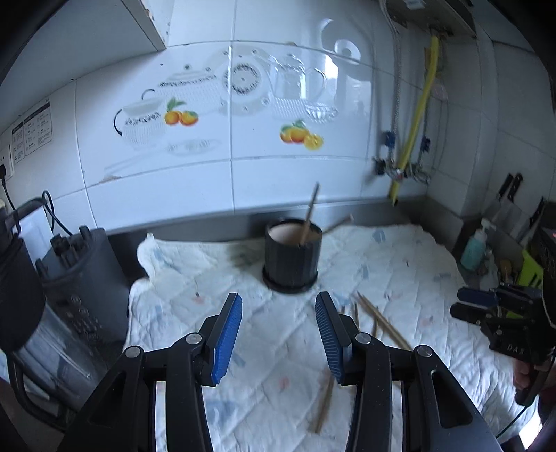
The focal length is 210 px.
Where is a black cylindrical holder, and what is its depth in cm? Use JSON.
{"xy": [290, 263], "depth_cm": 37.2}
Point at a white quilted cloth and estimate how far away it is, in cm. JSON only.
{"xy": [263, 405], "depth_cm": 22.1}
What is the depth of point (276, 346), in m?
0.305
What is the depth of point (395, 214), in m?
0.584
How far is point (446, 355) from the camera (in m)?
0.253
